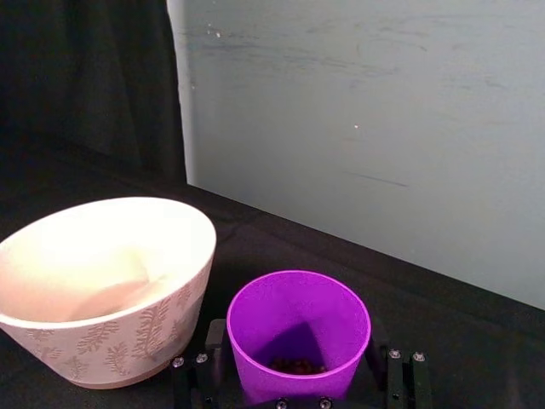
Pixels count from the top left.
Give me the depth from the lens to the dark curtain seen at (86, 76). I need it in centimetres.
71.4

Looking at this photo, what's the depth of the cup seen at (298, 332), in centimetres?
16.2

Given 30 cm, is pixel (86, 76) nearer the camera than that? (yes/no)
no

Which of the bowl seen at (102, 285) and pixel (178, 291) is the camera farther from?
bowl seen at (102, 285)

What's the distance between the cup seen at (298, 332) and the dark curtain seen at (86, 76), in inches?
30.2

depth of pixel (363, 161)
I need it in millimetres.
646

